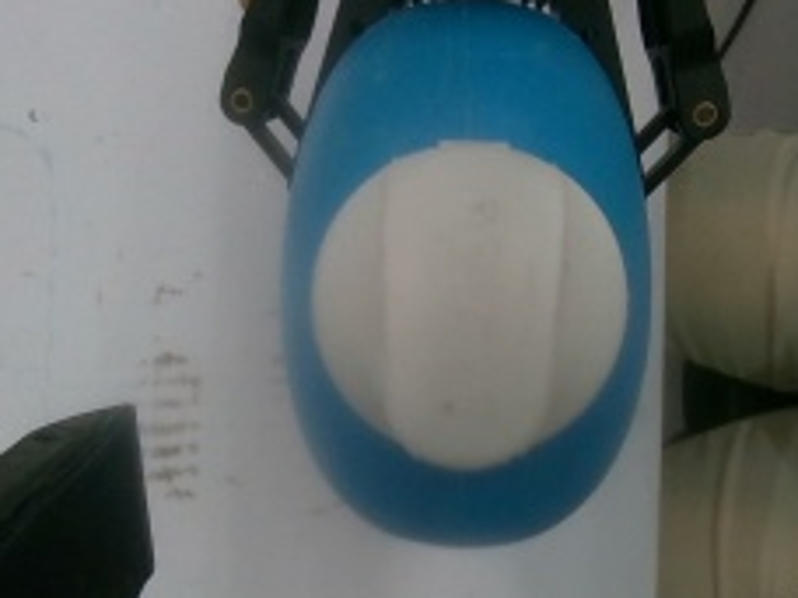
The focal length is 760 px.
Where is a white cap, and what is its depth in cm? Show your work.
Location: (467, 312)
Endpoints: (358, 410), (579, 190)
Size in the image = √((579 − 358)² + (410 − 190)²) = 312 px
True size ≈ 3.4 cm
Depth = focal length × true size / size in the image = 760 × 3.4 / 312 = 8.3 cm
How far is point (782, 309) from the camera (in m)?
0.481
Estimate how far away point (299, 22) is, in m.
0.162
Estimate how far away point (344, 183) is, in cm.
9.7
